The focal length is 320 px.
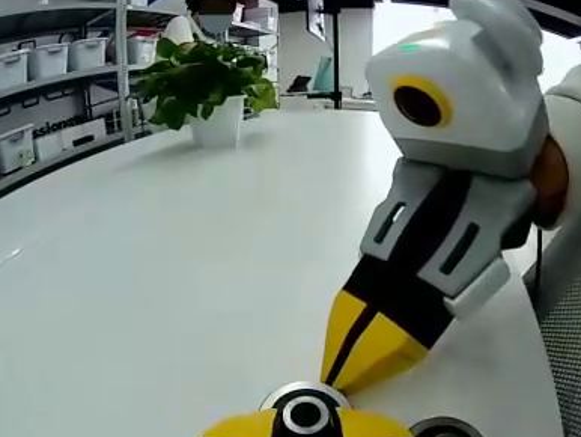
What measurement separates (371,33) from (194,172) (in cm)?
549.2

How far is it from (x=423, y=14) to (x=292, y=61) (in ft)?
8.08

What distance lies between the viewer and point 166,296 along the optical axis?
0.23 meters

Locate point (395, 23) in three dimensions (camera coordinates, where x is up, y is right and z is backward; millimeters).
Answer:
(3453, 1671, -4544)

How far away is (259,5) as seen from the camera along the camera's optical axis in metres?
3.91

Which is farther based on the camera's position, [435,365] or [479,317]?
[479,317]

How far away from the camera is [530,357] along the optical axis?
0.14m

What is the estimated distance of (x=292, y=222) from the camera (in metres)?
0.34

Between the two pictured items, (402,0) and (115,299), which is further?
(402,0)

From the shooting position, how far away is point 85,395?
0.14 metres

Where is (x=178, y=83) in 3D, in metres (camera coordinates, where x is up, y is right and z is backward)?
(0.333, -0.273, -0.692)

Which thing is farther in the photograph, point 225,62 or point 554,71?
point 554,71

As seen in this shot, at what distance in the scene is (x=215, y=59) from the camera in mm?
680

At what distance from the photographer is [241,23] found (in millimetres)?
3445

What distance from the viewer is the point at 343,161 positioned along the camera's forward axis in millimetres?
591

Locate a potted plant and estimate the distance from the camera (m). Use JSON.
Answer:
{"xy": [206, 88], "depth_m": 0.705}

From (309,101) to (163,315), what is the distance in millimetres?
2055

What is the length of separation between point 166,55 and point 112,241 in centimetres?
60.9
